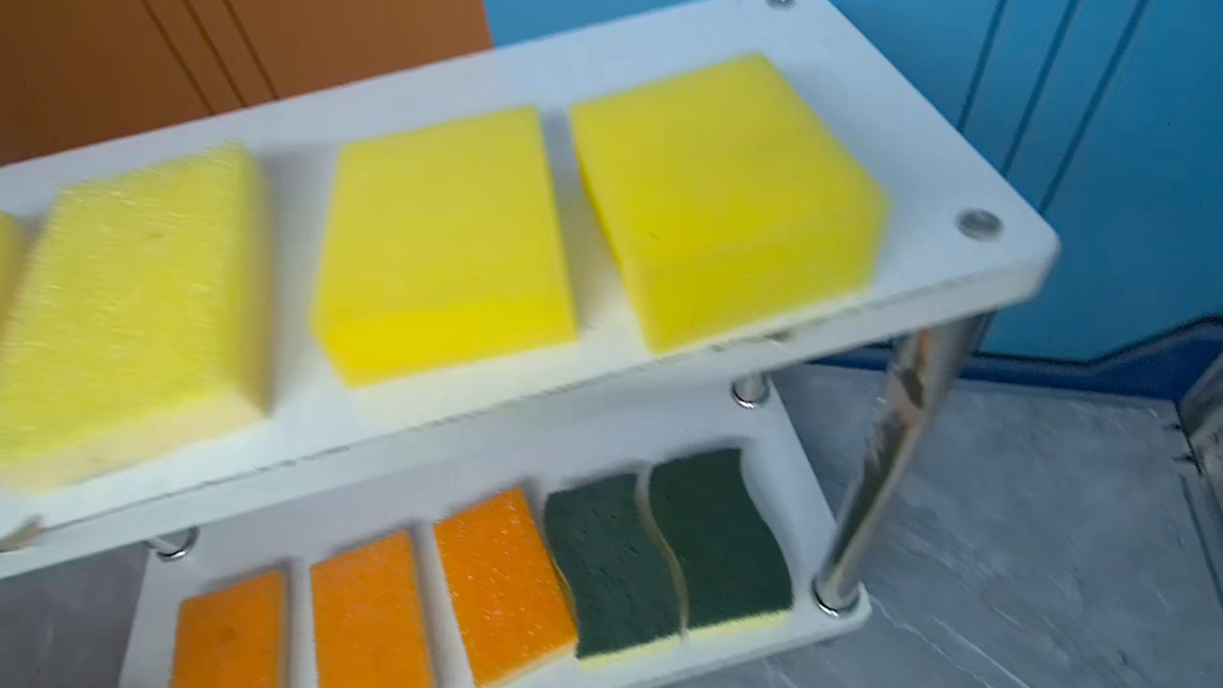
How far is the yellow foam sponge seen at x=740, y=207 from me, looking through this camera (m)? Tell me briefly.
Looks like 0.173 m.
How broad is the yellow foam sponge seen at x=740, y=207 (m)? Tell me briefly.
Somewhere near 0.071 m.
